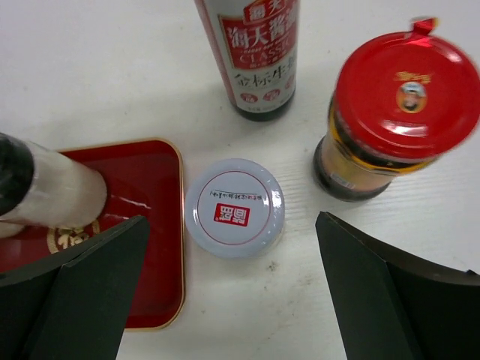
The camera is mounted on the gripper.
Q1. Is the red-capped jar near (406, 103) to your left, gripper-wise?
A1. no

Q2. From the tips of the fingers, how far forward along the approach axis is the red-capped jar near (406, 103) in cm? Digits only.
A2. 3.2

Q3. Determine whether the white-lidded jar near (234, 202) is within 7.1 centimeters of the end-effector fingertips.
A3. yes

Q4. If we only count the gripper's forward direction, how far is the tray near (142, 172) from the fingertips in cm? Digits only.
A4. 11.3

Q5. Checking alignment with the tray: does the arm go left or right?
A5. left

